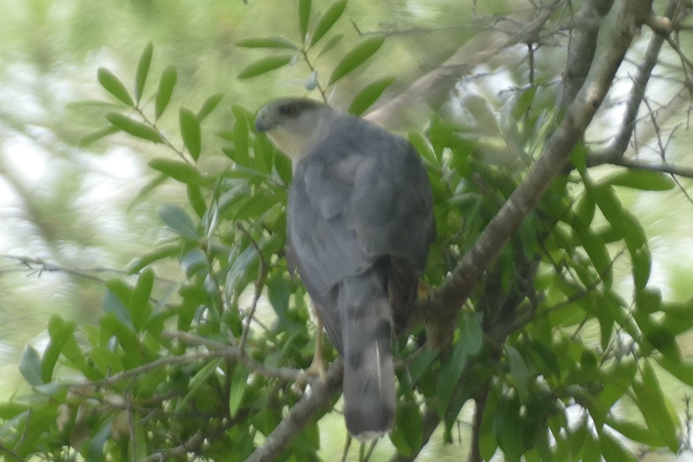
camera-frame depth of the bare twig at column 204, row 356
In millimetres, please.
1279
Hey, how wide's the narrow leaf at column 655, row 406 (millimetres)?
28
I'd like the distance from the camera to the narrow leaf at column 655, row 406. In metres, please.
1.285
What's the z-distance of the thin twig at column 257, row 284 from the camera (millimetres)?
1306
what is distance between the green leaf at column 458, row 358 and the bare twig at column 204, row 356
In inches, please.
10.8
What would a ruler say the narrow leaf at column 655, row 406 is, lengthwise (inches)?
4.0
